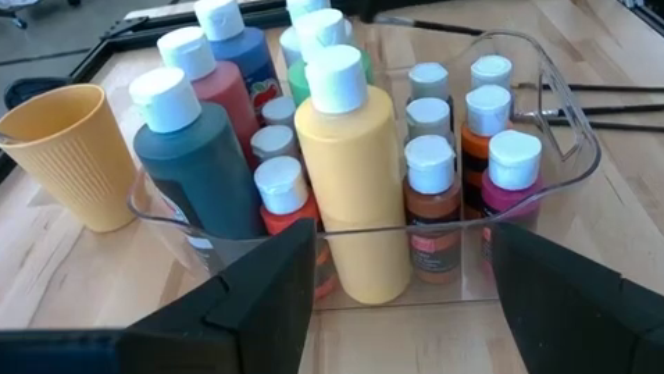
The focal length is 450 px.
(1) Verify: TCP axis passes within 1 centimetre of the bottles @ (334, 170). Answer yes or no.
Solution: no
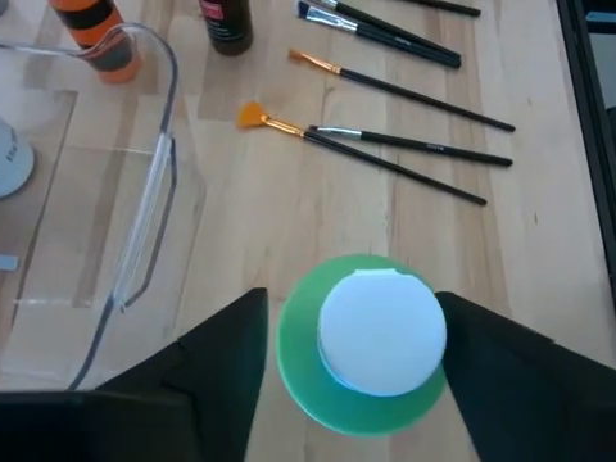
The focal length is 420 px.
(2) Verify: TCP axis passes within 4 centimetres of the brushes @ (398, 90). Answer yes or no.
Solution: no
